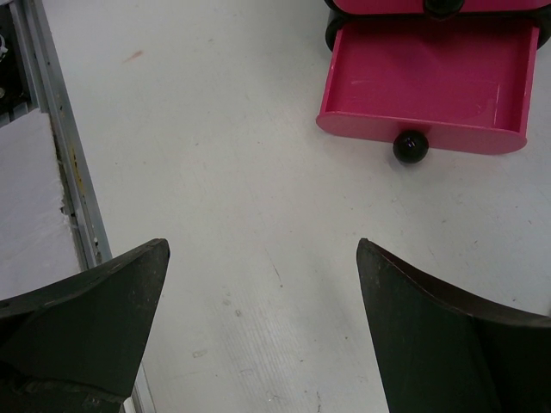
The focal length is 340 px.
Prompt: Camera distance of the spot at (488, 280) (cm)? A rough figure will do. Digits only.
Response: 28

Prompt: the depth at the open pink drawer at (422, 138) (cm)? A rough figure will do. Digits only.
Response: 29

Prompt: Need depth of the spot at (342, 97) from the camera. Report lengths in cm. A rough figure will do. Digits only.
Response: 34

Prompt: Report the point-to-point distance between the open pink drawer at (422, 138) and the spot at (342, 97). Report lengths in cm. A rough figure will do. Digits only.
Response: 10

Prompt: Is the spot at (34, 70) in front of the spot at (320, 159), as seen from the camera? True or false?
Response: false

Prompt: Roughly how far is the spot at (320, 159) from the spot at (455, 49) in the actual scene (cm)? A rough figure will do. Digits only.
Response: 17

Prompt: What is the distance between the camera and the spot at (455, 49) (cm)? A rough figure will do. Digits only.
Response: 33

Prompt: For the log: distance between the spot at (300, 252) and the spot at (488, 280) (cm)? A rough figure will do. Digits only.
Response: 16

